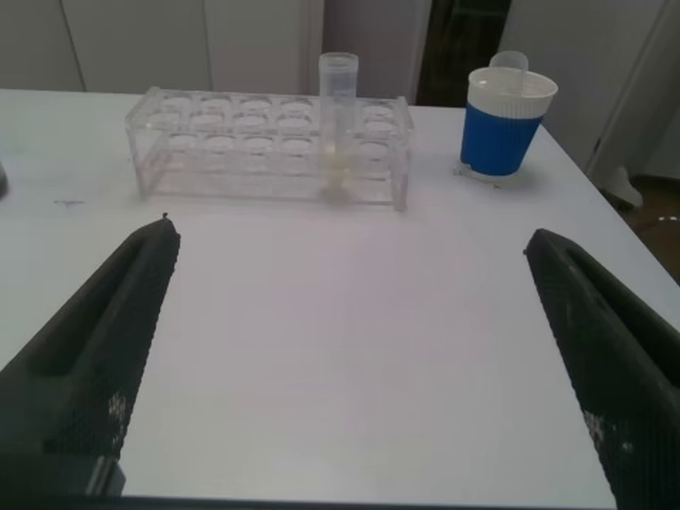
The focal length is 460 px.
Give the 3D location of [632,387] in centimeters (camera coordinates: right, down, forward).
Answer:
(5.0, 2.3, 8.1)

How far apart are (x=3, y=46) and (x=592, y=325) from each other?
1.59m

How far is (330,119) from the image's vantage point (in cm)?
38.2

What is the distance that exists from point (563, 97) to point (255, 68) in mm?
1019

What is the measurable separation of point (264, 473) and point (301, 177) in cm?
25.8

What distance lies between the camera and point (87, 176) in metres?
0.43

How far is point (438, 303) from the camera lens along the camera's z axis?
1.081 ft

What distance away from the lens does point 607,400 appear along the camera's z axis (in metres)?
0.09

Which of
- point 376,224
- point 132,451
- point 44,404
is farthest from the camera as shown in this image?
point 376,224

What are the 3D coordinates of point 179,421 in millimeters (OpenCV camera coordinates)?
(-89, 91, 246)

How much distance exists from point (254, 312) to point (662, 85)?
5.877ft

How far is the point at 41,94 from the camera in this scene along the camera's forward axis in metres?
0.57

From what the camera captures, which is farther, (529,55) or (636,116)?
(636,116)

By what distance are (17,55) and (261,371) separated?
1.43 m

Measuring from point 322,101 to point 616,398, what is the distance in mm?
336

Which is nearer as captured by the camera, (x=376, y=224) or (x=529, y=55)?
(x=376, y=224)

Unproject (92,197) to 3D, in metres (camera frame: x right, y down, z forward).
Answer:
(-0.225, -0.052, 0.406)

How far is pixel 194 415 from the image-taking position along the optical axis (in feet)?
0.82

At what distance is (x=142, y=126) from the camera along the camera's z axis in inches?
14.73

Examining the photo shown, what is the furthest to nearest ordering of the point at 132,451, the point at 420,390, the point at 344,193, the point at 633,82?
the point at 633,82, the point at 344,193, the point at 420,390, the point at 132,451

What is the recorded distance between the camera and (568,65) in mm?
1487

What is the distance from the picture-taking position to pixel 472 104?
1.429 feet
